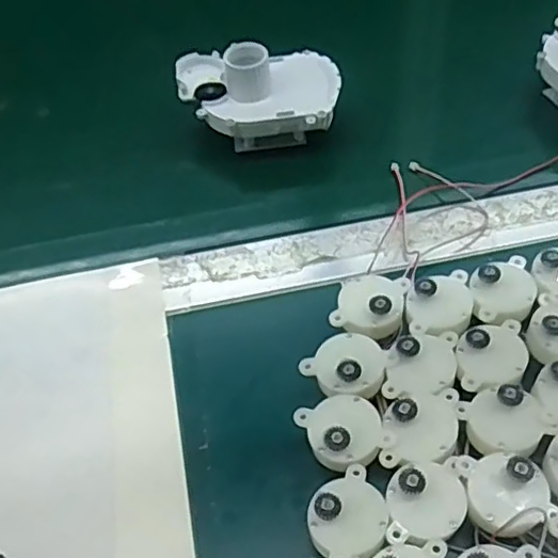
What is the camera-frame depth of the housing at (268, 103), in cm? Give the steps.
Opposite edges: (177, 92), (340, 92)
Real size parallel to the image plane ≈ 10.6 cm
Size in pixels = 340 - 177 = 163 px
Focal length ≈ 650 px
Depth = focal length · real size / size in pixels = 650 · 10.6 / 163 = 42.3 cm
